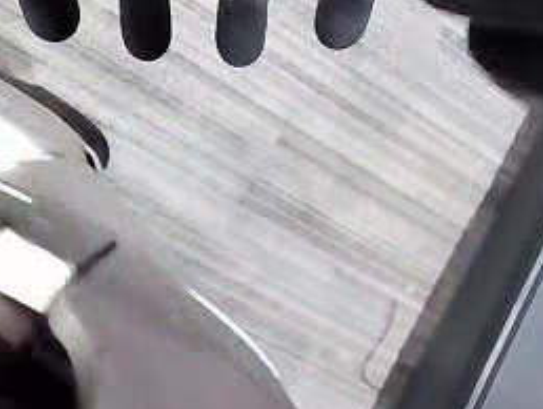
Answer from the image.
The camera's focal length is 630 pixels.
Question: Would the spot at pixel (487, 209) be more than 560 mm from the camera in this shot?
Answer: Yep

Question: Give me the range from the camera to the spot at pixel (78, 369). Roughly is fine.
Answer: 114 mm

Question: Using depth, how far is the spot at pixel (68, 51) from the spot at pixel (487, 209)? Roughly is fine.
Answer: 500 mm

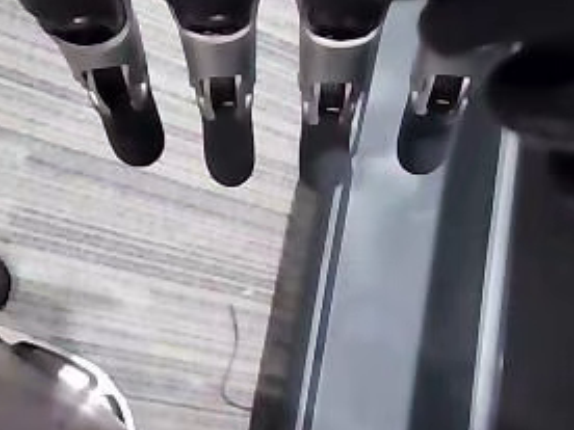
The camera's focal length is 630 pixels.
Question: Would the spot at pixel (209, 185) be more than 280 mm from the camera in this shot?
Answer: Yep

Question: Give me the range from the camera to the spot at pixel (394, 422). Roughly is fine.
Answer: 519 mm

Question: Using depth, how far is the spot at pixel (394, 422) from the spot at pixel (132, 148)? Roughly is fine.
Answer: 430 mm

